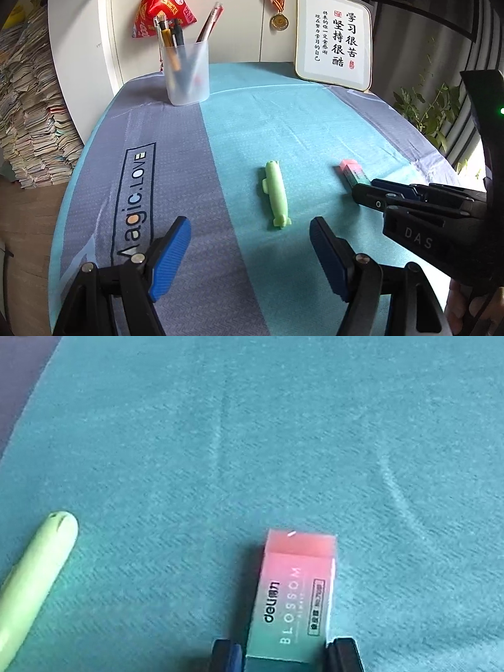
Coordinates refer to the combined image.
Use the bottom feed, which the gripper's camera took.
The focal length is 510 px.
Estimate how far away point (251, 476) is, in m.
0.171
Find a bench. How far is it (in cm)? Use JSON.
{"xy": [370, 389], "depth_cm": 19.3}
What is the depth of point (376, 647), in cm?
12.8
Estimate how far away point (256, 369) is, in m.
0.209
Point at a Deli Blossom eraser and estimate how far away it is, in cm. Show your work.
Position in the image: (294, 596)
Edges: (252, 610), (328, 625)
Size in the image = sqrt((328 - 252)^2 + (625 - 610)^2) = 77 px
True size: about 1.9 cm
Depth = focal length * true size / size in the image = 510 * 1.9 / 77 = 12.6 cm
